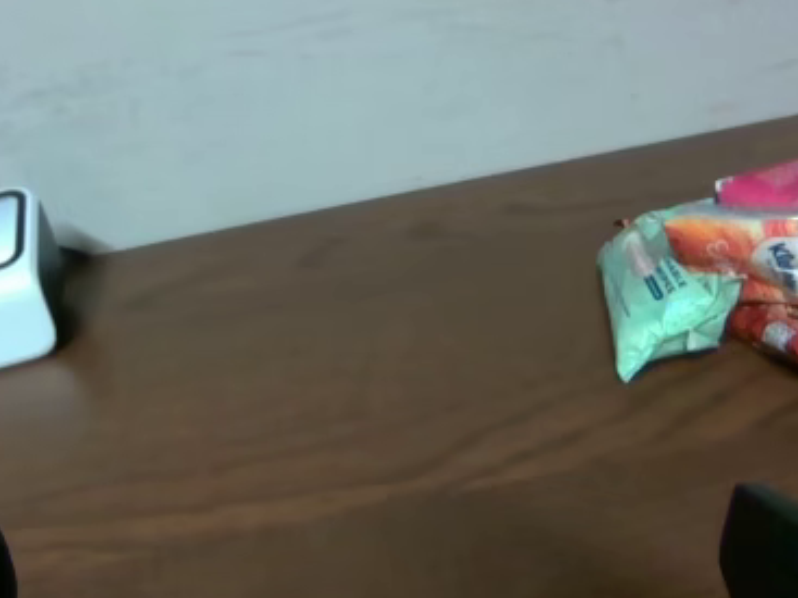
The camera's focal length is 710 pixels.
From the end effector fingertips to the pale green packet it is 12 inches.
